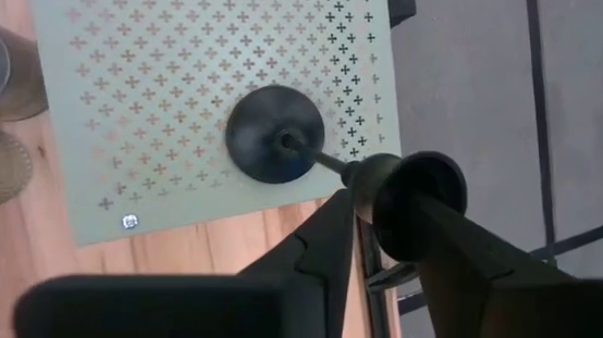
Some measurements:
Which way should I jog the tool to line it up with the cup located at <23, 91>, left or right?

Left

what depth is the cup located at <23, 91> at

264 mm

